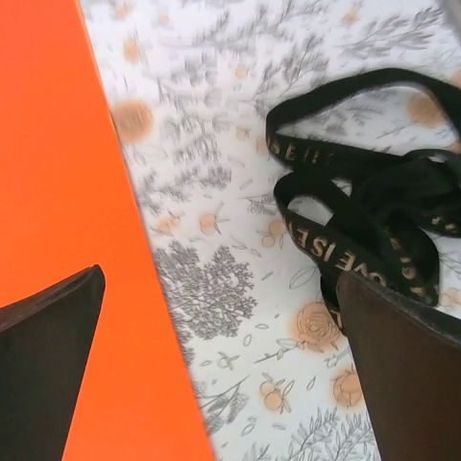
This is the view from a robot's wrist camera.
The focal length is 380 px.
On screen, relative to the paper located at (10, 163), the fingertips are lower.
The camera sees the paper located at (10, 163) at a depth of 291 mm.
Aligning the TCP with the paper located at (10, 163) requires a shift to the left.
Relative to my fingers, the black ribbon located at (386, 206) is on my right.
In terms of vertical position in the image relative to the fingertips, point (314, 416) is further down.
